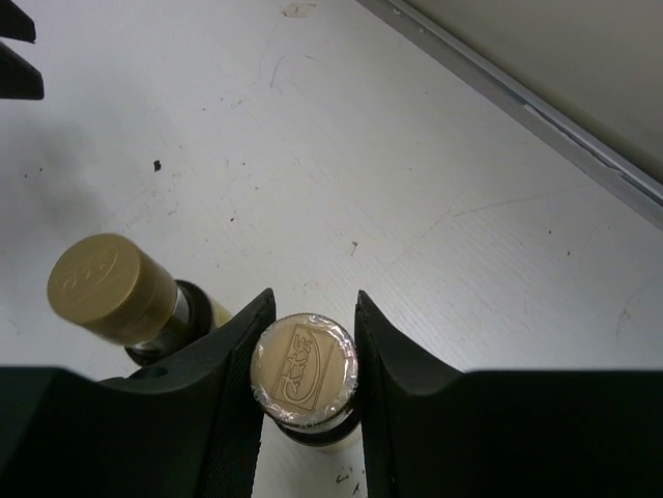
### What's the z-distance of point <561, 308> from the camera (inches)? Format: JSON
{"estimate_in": 9.9}

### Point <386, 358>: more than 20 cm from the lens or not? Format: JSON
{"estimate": false}

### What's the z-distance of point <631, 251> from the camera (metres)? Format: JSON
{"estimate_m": 0.266}

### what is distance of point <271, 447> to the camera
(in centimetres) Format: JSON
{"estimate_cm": 23.1}

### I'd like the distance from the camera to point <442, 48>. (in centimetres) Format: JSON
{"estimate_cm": 36.8}

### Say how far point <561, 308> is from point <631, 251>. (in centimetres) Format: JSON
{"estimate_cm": 6.6}

